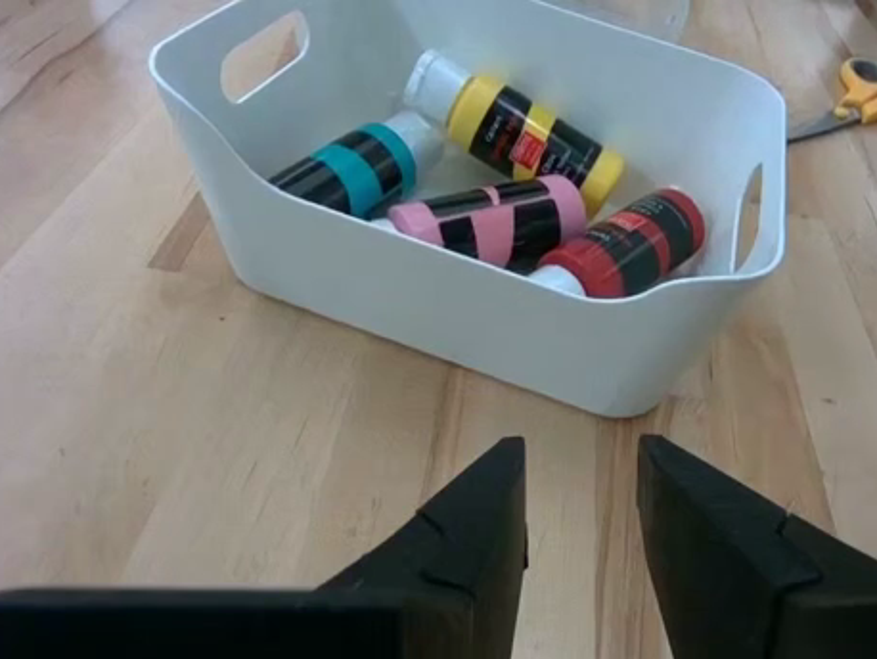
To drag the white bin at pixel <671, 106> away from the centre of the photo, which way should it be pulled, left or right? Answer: right
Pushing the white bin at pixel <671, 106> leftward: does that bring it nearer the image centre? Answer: yes
